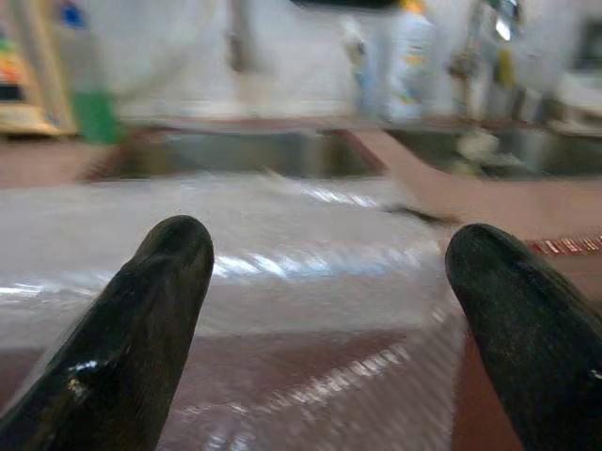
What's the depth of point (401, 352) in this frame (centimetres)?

about 33.9 cm

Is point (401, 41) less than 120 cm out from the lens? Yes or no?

yes

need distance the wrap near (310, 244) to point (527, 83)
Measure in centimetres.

about 80.5 cm

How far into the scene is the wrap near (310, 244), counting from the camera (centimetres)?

about 33.0 cm

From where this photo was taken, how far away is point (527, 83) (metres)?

about 0.853 m

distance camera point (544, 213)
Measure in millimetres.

about 423 mm

